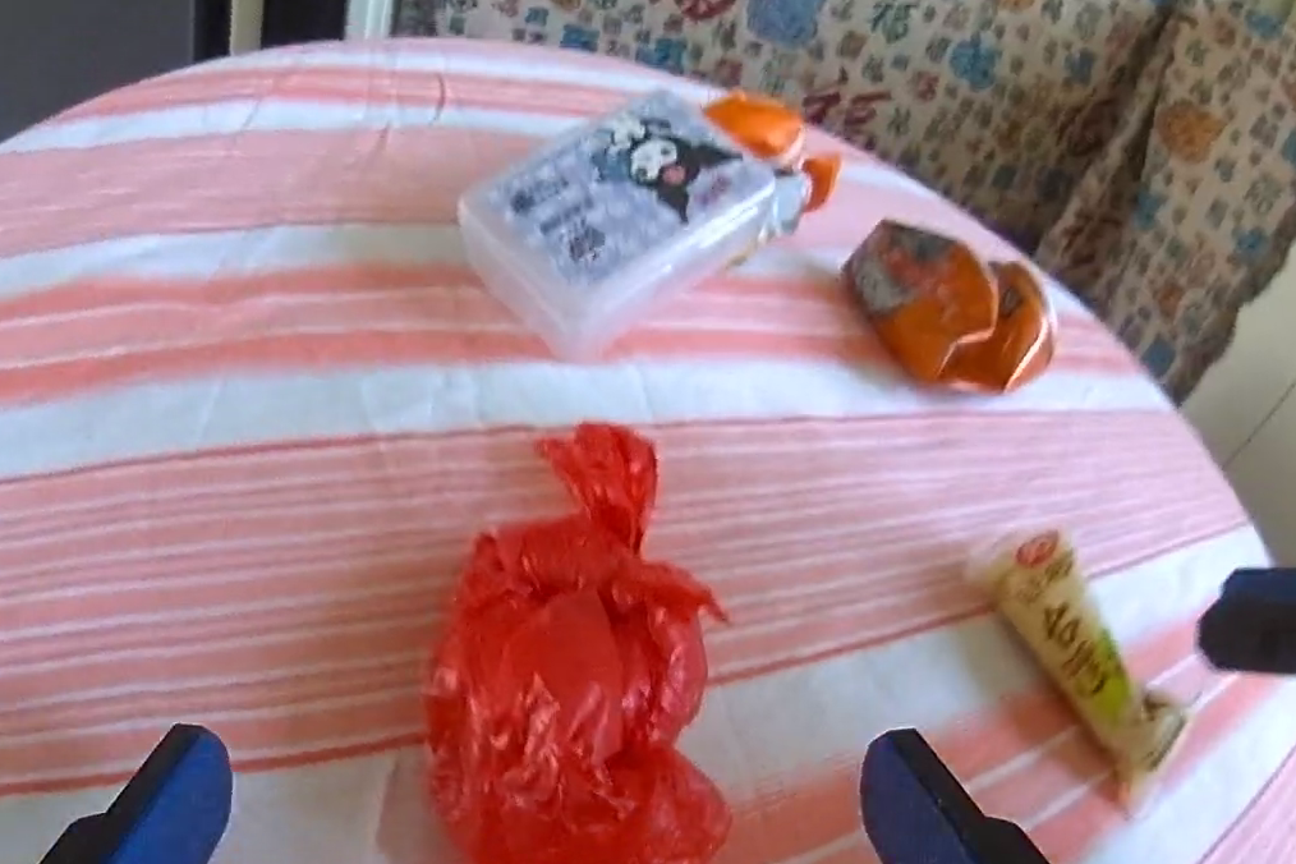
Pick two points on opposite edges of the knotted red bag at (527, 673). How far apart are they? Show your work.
Real span ≈ 4.9 cm
Edge pixels: (430, 677), (707, 668)
Span in pixels = √((707 - 430)² + (677 - 668)²) = 277 px
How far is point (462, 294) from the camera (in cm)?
24.3
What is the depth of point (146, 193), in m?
0.25
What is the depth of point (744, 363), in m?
0.26
